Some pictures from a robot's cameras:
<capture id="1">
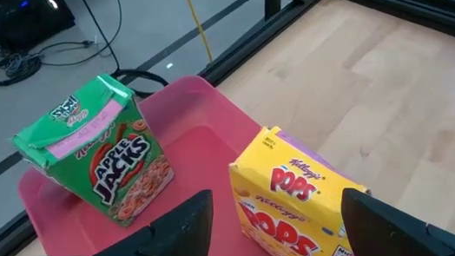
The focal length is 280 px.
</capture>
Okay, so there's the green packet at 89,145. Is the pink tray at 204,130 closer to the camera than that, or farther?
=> farther
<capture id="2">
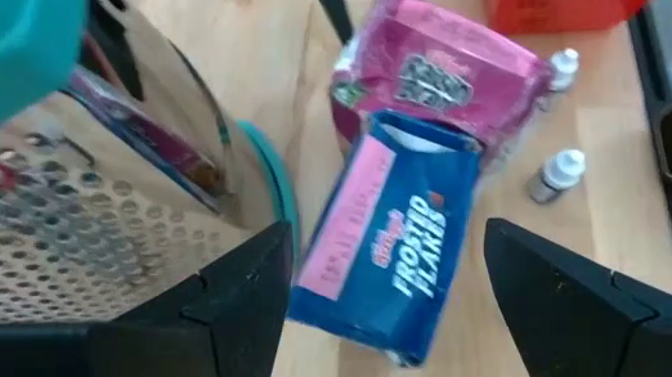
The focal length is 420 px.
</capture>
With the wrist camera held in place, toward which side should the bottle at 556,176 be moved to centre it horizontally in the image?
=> left
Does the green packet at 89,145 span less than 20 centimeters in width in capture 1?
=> yes
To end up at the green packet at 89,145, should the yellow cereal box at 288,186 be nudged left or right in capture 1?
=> left
